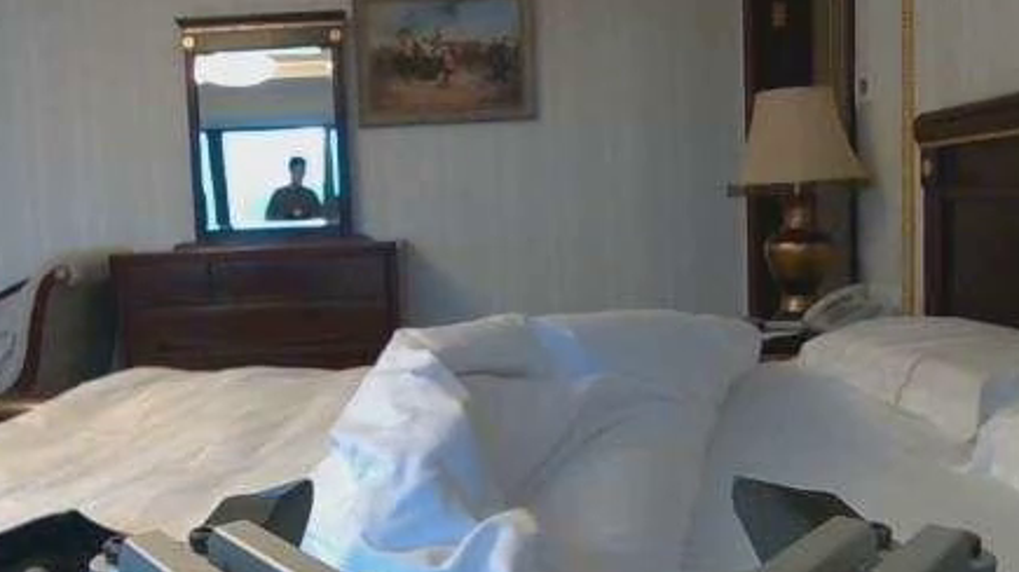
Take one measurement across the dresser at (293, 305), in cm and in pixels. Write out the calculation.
Actual size ≈ 110.8 cm
Opposite edges: (121, 316), (397, 299)
Apparent size = √((397 − 121)² + (316 − 299)²) = 277 px
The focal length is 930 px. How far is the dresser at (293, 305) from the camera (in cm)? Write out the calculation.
Depth = focal length × actual size / apparent size = 930 × 110.8 / 277 = 372.0 cm
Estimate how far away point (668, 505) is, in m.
0.982
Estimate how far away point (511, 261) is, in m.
4.169
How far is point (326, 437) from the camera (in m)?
1.527
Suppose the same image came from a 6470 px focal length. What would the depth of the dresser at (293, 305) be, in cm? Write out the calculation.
Depth = focal length × actual size / apparent size = 6470 × 110.8 / 277 = 2588.0 cm
